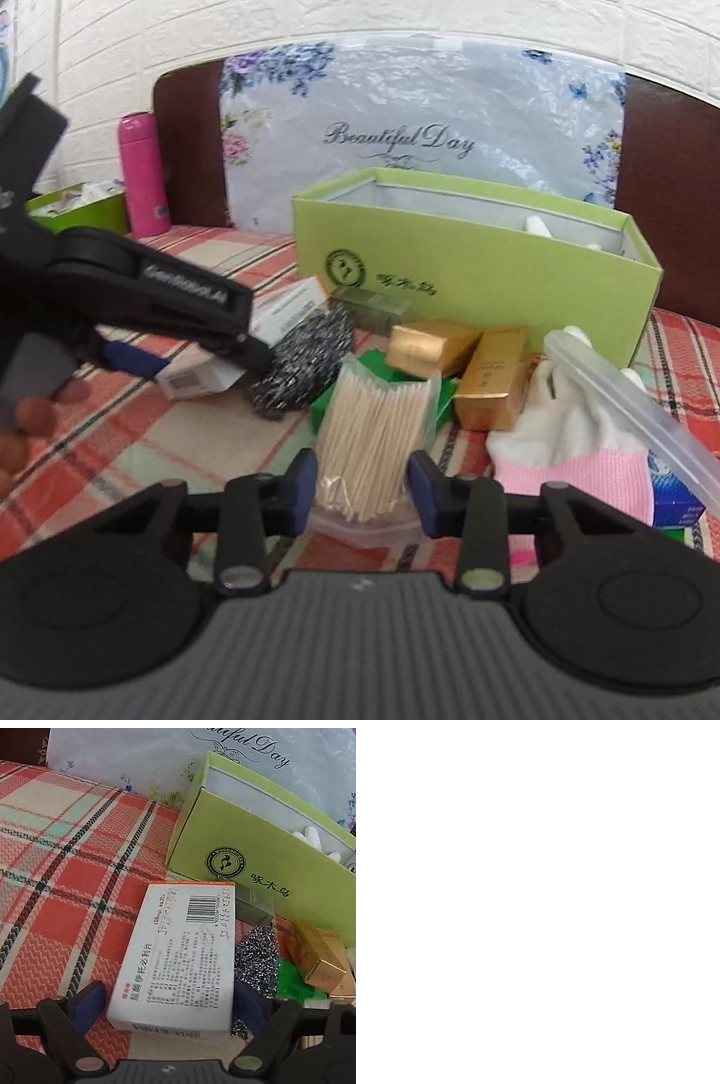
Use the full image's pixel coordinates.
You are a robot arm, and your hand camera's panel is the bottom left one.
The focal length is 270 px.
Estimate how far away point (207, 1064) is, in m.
0.061
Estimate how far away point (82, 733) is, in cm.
28.9
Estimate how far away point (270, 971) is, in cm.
16.3
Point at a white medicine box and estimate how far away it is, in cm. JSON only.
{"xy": [179, 961], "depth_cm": 14.3}
